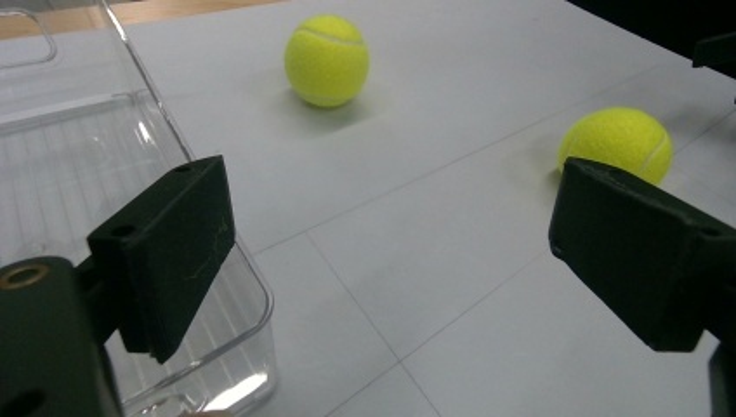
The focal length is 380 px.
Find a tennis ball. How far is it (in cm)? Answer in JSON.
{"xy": [325, 56], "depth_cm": 26.6}
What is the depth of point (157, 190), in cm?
7.8
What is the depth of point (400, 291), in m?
0.21
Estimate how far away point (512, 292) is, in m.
0.22
